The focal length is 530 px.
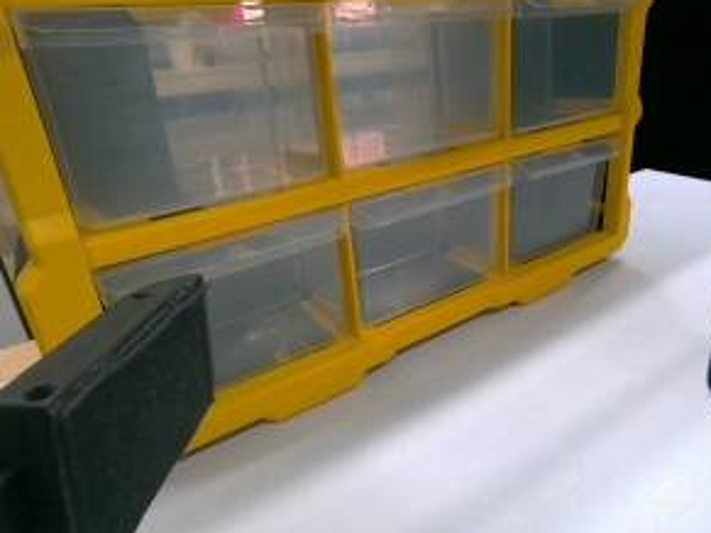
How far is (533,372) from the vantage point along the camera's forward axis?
0.301 meters

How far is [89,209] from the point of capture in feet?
0.714

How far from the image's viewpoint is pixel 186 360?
3.30 inches

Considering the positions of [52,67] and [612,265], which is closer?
[52,67]

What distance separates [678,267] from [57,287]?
421mm

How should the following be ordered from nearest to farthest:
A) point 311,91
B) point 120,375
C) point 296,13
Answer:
point 120,375, point 296,13, point 311,91

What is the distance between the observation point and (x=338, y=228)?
271mm

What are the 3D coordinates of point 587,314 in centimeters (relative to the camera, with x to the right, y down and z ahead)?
(16.1, 3.3, 35.5)

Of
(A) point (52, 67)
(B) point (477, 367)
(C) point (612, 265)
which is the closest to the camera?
(A) point (52, 67)

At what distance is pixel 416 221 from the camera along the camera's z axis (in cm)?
31.6

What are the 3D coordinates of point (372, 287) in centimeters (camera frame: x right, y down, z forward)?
(1.1, 1.2, 31.3)

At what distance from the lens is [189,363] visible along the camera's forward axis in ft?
0.279

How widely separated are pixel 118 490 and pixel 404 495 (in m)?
0.187

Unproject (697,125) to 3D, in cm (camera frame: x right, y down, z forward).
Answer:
(66.8, -27.5, 97.2)

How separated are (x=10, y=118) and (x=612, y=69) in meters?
0.361

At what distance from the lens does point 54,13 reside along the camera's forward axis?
0.616ft

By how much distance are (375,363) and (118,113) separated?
0.602 feet

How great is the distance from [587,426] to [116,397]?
247mm

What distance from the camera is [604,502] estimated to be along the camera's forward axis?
0.215 meters

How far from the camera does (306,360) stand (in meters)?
0.295

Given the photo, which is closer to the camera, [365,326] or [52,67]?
[52,67]

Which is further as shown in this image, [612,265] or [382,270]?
[612,265]

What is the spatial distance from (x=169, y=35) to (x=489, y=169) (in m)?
0.193
